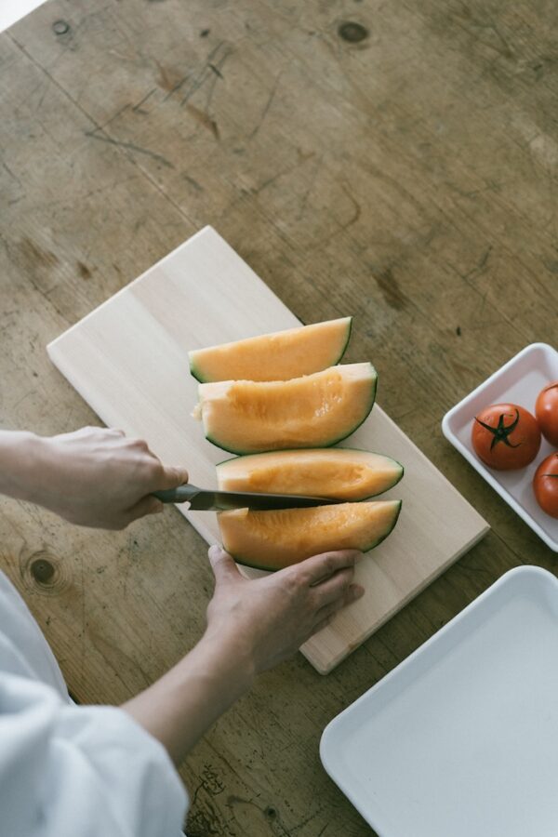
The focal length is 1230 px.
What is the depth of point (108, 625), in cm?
111.6
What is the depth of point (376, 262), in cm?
120.5
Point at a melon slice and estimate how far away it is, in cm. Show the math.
Position in the image: (312, 473)
Opposite edges: (217, 473), (401, 473)
Size in the image = 401 − 217 = 184 px
True size ≈ 16.1 cm
Depth = focal length × true size / size in the image = 1230 × 16.1 / 184 = 107.6 cm
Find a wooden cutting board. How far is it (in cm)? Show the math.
Position in the image: (166, 398)
Opposite edges: (111, 298), (431, 580)
Size in the image = √((431 − 111)² + (580 − 298)²) = 427 px
True size ≈ 39.4 cm
Depth = focal length × true size / size in the image = 1230 × 39.4 / 427 = 113.5 cm
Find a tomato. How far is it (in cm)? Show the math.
Position in the image: (505, 436)
Opposite edges: (473, 420), (538, 452)
Size in the image = √((538 − 473)² + (452 − 420)²) = 72 px
True size ≈ 6.4 cm
Depth = focal length × true size / size in the image = 1230 × 6.4 / 72 = 109.3 cm
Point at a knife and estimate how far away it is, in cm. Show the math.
Position in the image: (237, 499)
Opposite edges: (153, 496), (341, 501)
Size in the image = √((341 − 153)² + (501 − 496)²) = 188 px
True size ≈ 15.8 cm
Depth = focal length × true size / size in the image = 1230 × 15.8 / 188 = 103.4 cm
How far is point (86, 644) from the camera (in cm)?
111.2
